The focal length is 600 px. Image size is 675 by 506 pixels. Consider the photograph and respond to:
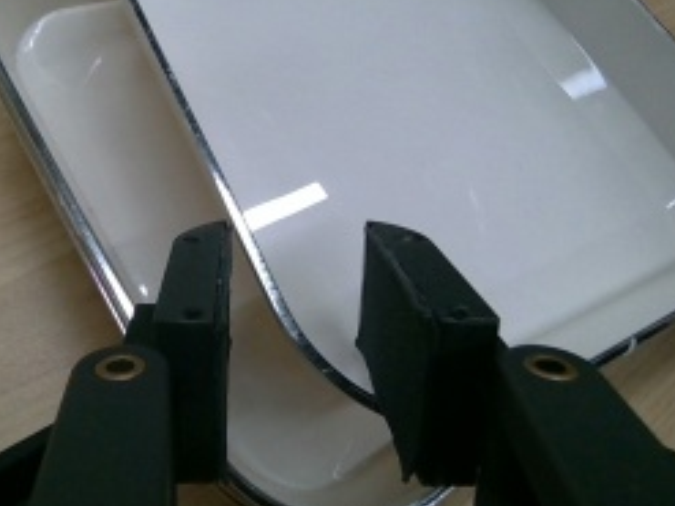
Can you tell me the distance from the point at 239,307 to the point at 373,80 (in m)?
0.085

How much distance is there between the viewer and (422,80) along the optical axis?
0.606ft

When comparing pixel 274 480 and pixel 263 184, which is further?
pixel 263 184

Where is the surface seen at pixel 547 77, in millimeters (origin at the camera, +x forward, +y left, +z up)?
(204, -67, 57)

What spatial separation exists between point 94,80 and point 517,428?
0.132 metres

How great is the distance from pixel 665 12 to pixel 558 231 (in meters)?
0.194

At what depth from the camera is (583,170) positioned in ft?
0.639

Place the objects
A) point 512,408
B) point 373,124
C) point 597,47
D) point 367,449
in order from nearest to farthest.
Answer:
point 512,408 → point 367,449 → point 373,124 → point 597,47

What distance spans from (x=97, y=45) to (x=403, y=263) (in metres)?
0.114

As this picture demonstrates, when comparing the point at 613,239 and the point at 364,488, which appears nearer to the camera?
the point at 364,488

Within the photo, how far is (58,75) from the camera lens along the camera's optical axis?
143 millimetres

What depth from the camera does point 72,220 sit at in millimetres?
112

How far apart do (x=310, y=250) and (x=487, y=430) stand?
77 mm

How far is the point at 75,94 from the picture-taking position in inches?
5.62

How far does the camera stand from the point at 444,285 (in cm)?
8.2

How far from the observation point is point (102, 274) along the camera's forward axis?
0.103 meters

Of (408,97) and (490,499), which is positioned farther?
(408,97)

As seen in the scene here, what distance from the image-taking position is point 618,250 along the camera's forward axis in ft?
0.614

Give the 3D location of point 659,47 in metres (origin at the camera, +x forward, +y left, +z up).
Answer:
(0.202, -0.100, 0.065)

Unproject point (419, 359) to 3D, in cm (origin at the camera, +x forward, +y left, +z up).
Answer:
(7.8, -1.0, -1.3)

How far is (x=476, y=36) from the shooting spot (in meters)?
0.200

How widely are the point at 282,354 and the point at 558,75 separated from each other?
0.139 metres

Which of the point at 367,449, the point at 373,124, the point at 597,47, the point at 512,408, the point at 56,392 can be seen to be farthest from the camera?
the point at 597,47
